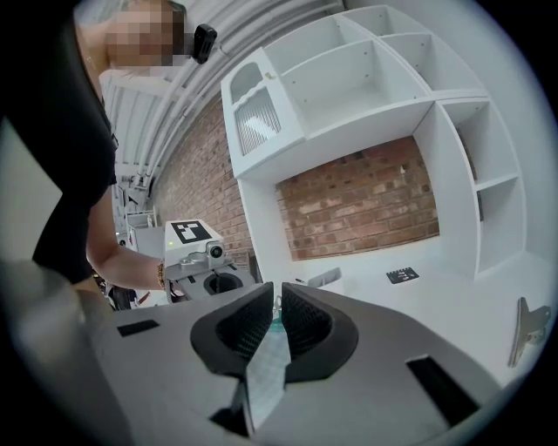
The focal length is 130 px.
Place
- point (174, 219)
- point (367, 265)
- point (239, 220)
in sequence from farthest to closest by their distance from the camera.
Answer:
point (174, 219) → point (239, 220) → point (367, 265)

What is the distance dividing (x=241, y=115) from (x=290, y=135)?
287 mm

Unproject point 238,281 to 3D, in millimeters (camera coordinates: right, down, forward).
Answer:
(-54, 80, 160)

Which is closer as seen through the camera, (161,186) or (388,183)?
(388,183)

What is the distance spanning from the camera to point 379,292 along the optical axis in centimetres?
32.6

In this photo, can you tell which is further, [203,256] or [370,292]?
[370,292]

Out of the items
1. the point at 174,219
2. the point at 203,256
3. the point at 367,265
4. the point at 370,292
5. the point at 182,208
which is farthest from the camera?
the point at 174,219

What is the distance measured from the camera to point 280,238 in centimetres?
63.9

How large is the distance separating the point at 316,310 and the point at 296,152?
1.442 ft

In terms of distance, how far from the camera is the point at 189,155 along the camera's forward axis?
126.3cm

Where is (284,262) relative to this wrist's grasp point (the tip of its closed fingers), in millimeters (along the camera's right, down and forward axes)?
(34, 151, 519)

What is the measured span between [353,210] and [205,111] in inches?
67.46

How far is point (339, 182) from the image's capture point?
59.2 centimetres

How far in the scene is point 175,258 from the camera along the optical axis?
0.143 metres

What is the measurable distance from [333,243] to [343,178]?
329 millimetres

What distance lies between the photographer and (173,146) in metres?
1.513

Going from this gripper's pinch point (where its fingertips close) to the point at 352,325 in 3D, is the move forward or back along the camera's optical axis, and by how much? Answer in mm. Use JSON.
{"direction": "back", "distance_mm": 56}

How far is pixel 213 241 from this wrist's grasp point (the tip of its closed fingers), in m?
0.127

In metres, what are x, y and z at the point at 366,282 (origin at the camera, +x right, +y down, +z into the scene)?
(0.319, 0.226, 0.403)

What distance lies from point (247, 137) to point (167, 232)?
17.65 inches

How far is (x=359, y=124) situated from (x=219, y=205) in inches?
41.96

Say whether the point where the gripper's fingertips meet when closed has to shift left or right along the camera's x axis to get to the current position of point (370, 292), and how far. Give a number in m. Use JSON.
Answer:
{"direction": "right", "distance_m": 0.305}

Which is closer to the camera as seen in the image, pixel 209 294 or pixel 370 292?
pixel 209 294

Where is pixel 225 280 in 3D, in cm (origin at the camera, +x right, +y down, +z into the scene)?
(-7.4, 8.3, 16.5)

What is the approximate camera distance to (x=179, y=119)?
1.102m

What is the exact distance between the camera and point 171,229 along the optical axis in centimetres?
15.9

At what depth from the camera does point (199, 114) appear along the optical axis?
3.765 feet
